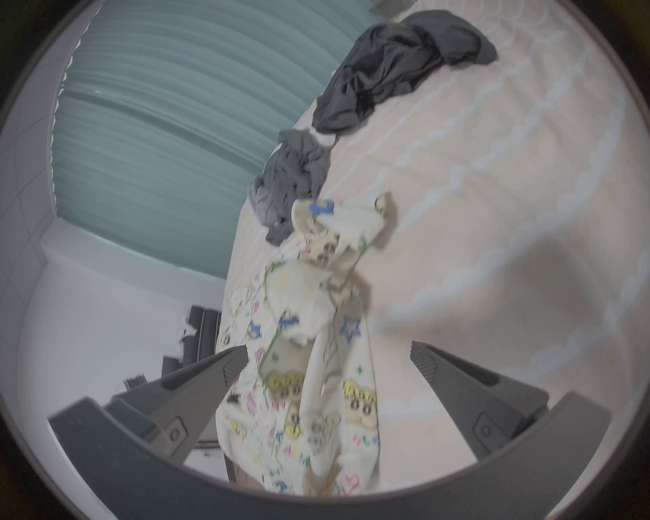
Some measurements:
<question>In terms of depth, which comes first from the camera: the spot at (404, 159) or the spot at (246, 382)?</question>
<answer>the spot at (404, 159)</answer>
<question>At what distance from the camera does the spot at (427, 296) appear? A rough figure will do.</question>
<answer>roughly 12 centimeters</answer>
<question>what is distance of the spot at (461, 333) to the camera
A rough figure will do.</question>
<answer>roughly 10 centimeters</answer>
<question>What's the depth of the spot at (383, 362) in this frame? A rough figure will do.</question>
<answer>roughly 13 centimeters</answer>
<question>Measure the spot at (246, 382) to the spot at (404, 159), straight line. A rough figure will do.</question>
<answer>roughly 45 centimeters</answer>
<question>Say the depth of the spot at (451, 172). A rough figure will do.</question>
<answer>roughly 13 centimeters</answer>
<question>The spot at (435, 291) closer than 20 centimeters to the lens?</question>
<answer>yes</answer>
